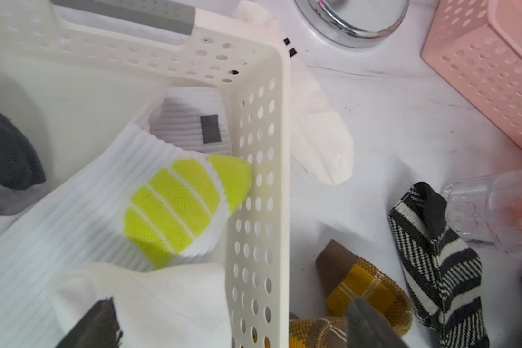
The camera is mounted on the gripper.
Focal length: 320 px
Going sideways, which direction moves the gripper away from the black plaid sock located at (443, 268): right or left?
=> Left
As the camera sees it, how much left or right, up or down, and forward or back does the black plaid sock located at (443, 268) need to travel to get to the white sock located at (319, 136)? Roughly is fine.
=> 11 cm to the left, then 11 cm up, then 0 cm forward
